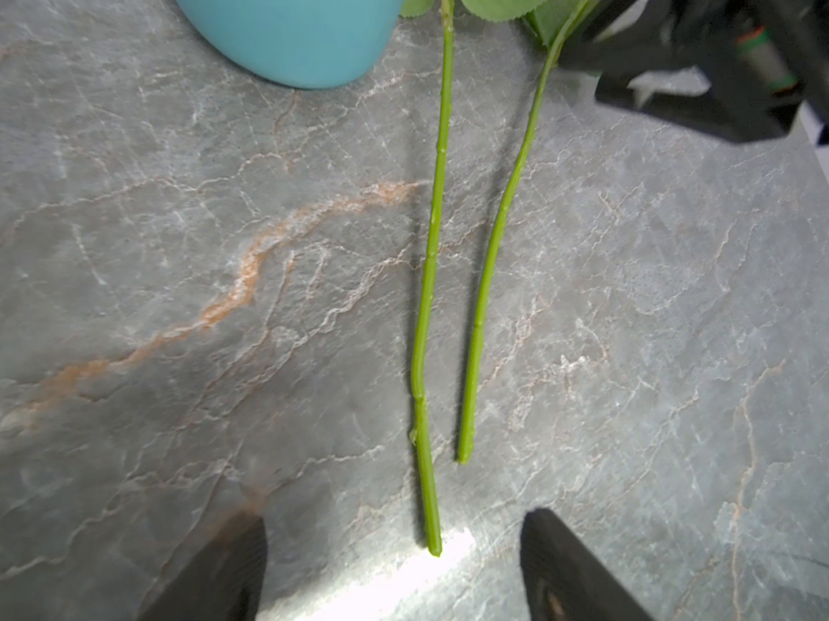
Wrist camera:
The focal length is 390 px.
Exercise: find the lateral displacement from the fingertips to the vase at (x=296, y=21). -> Just about 0.034 m to the left.
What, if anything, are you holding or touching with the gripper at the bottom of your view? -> Nothing at all.
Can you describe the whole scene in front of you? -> Two long green plant stems lie on a grey, marble-patterned surface with white and rust-coloured veins, with some green leaves at the top edge. A smooth, rounded teal-blue object is partly in view at the top left, and a blurry black mechanical-looking object is at the top right. A bright patch of light reflects off the surface near the bottom.
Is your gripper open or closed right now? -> My gripper is open.
